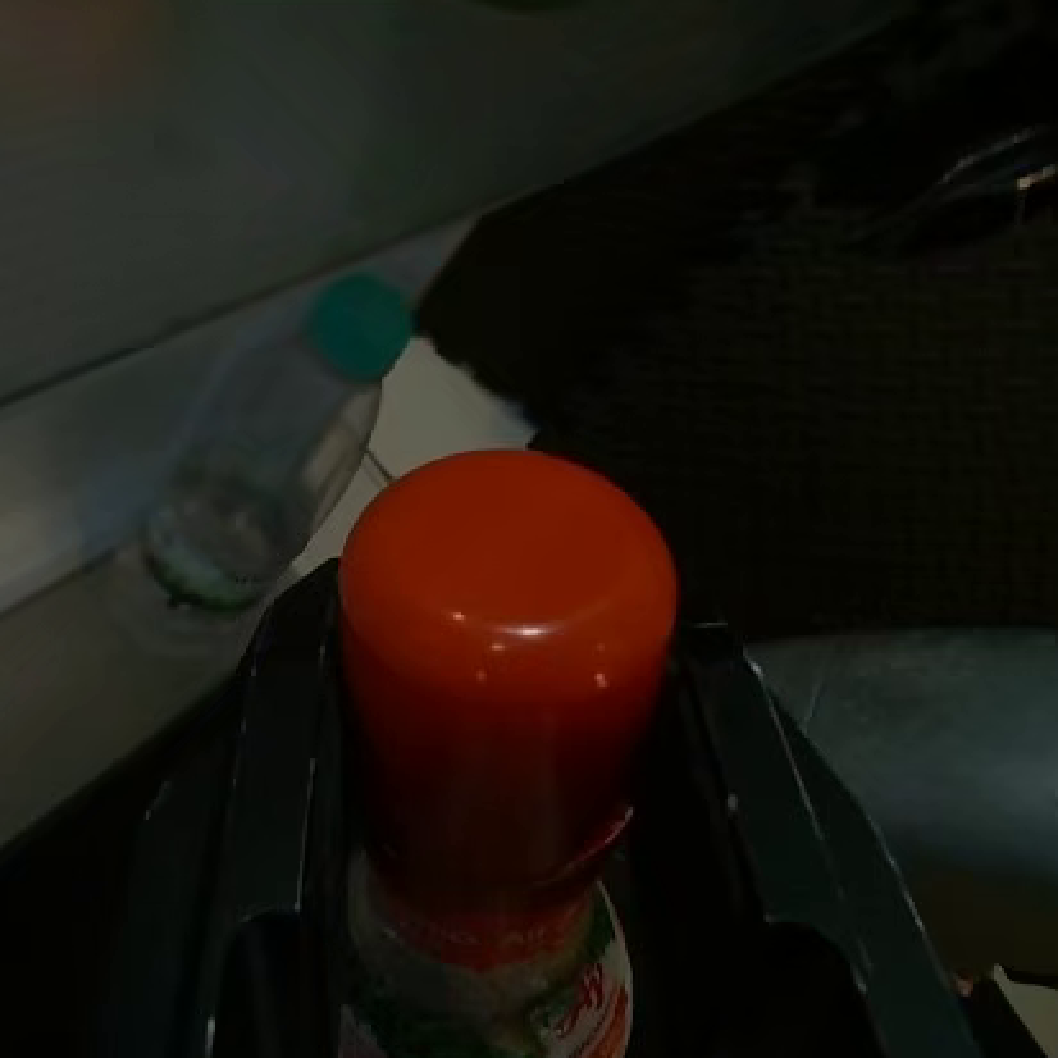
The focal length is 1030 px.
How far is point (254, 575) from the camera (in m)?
0.418
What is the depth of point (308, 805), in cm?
7.0
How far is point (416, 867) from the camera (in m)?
0.089
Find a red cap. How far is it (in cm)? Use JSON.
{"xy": [511, 587], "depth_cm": 7.6}
